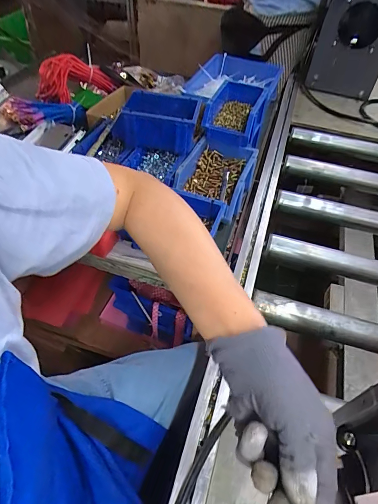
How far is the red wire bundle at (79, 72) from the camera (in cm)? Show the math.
Edge pixels: (38, 87), (116, 87)
True span ≈ 19.3 cm
Span in the image = 116 − 38 = 78 px
Focal length ≈ 340 px
Distance = focal length × true span / span in the image = 340 × 19.3 / 78 = 84.1 cm
